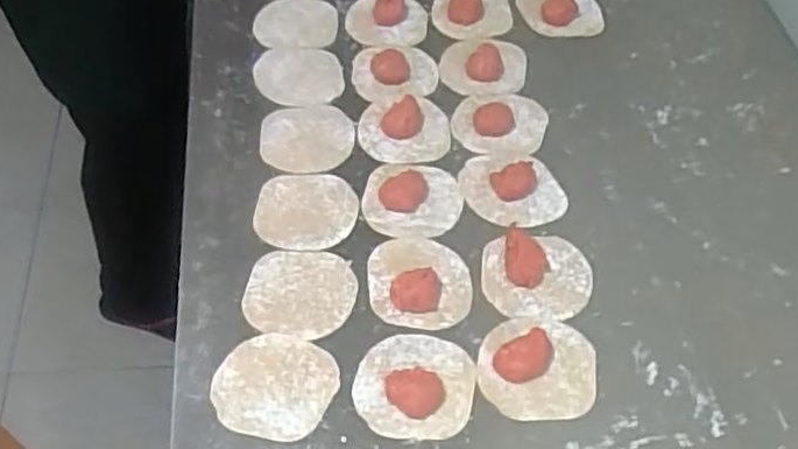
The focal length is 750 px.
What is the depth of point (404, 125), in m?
0.681
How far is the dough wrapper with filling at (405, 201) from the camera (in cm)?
64.7
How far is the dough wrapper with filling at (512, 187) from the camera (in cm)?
65.0
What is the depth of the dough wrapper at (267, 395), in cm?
54.9
